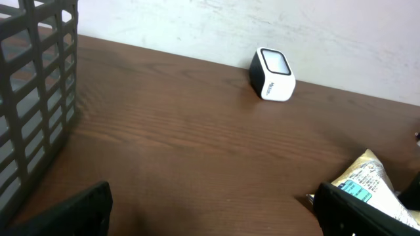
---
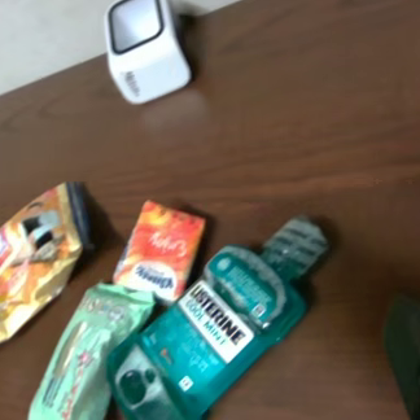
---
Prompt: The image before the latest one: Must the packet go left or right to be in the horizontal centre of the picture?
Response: left

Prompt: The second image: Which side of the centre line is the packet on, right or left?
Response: left

